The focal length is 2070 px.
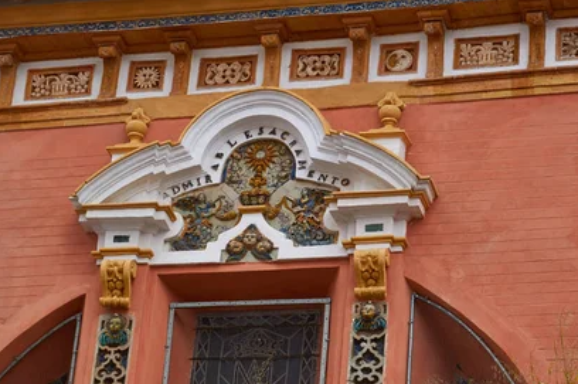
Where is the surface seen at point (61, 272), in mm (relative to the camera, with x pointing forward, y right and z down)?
(13806, -1517, 539)

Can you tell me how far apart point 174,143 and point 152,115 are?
48cm

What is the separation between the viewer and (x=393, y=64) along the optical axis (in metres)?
14.0

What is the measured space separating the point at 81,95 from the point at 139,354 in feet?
7.06

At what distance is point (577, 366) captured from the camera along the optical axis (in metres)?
12.4

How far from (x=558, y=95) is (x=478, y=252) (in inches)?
48.9

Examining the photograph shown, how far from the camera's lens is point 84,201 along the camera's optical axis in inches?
543

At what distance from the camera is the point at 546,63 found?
13.7 m

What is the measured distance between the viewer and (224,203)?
45.4ft

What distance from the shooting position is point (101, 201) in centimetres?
1379

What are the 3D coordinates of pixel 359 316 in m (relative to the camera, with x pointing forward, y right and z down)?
(13.14, 0.45, 0.79)

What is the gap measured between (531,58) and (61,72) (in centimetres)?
335

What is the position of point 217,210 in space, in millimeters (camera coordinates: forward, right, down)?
(13814, -478, 123)

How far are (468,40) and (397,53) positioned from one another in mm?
492

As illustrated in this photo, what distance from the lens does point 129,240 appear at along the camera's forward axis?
1372 centimetres

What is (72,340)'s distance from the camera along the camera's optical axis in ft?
45.5

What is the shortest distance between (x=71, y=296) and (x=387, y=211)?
217 cm

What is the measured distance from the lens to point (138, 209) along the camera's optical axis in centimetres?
1366
